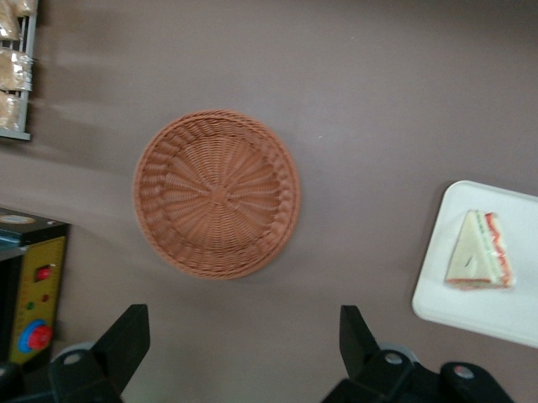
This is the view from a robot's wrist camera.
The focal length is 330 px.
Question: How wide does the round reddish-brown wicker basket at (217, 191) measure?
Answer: Approx. 11.4 inches

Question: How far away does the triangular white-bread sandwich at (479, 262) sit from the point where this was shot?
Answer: Approx. 21.5 inches

